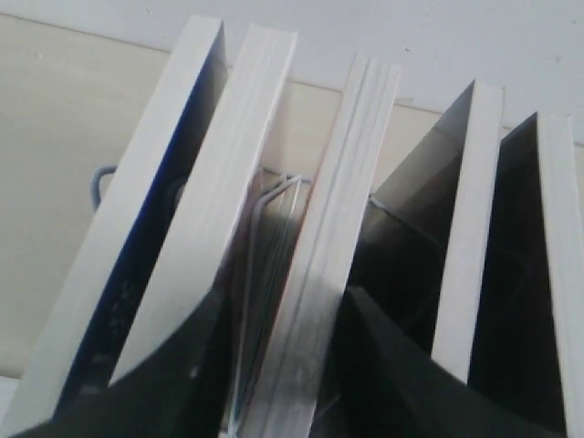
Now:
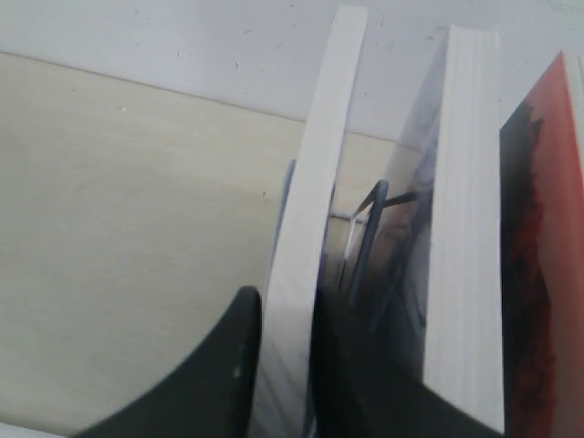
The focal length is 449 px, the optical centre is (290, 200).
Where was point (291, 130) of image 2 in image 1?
hidden
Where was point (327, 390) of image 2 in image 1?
on the gripper
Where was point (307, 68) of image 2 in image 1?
[212, 13]
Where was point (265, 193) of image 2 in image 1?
hidden
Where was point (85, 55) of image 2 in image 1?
out of view
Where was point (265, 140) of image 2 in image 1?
hidden
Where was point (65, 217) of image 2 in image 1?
out of view
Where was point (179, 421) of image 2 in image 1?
on the gripper
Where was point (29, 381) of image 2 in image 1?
out of view
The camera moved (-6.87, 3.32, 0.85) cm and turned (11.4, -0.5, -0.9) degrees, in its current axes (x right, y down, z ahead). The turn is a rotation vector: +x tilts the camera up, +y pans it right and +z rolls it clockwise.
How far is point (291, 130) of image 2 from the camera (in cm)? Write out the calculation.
Same point in image 1: hidden, so can't triangulate
Depth ≈ 40.5 cm
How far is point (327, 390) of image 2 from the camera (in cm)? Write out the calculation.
Same point in image 1: it moves with the camera, so can't triangulate
Depth ≈ 9.3 cm
